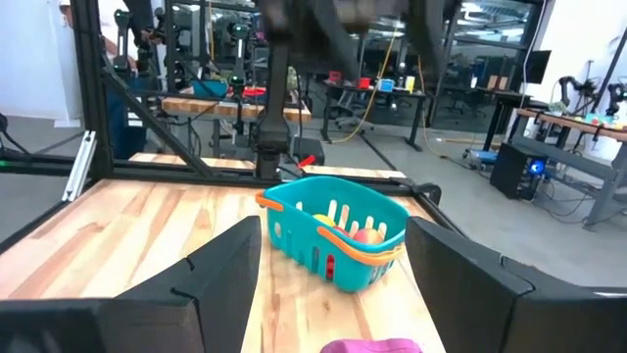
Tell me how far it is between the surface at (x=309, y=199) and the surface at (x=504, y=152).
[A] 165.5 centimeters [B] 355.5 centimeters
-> B
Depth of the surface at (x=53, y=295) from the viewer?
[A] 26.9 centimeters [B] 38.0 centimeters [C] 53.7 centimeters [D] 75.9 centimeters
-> B
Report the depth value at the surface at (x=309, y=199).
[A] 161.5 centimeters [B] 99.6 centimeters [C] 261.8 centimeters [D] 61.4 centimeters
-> D
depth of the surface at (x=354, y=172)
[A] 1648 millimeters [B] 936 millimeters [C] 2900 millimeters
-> B
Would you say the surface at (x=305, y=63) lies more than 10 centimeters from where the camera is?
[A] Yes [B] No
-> A
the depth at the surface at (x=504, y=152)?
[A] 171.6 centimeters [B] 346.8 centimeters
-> B
